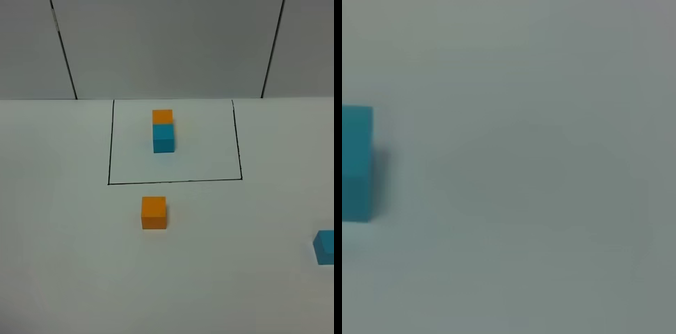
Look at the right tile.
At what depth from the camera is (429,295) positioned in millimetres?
393

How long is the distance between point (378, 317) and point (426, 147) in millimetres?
102

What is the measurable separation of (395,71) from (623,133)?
12.7 centimetres

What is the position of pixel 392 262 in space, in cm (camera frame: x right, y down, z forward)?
(-5.4, 4.4, 40.2)

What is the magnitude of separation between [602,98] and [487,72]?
0.209 feet

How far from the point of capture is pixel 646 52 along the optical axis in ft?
1.67

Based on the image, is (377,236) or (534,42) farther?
(534,42)

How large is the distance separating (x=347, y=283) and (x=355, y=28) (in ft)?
0.56

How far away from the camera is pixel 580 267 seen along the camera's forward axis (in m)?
0.41

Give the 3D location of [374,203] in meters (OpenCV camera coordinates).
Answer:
(-0.065, 0.018, 0.422)

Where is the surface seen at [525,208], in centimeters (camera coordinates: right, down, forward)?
(0.8, 2.0, 43.0)

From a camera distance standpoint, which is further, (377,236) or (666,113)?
(666,113)

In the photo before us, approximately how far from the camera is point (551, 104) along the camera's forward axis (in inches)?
18.78

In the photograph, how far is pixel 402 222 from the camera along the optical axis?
417 mm

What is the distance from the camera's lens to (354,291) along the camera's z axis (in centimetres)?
39.0

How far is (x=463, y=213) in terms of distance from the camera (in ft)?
1.39

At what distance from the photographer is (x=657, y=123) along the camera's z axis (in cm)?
47.6

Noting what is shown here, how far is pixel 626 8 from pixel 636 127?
9.5cm

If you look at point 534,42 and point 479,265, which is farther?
point 534,42

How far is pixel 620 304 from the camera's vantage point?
1.316 feet

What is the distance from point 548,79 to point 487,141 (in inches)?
2.29
